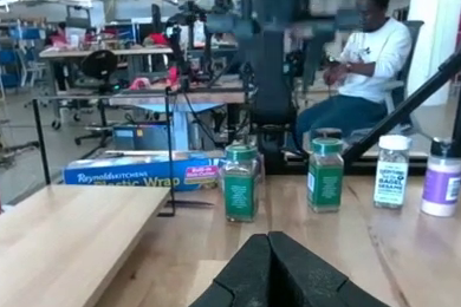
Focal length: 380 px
Is the green-lidded spice jar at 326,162 too wide for the fingers, given they open to 4.4 inches?
Options: No | Yes
=> No
In camera-relative terms, what left/right, up/down and forward/back movement carries the green-lidded spice jar at 326,162 to the position of the white lid at 395,143?
Options: left 4.0 inches, up 1.1 inches, forward 0.1 inches | left 4.0 inches, down 1.1 inches, forward 0.1 inches | right 4.0 inches, down 1.1 inches, forward 0.1 inches | right 4.0 inches, up 1.1 inches, forward 0.1 inches
=> right 4.0 inches, up 1.1 inches, forward 0.1 inches
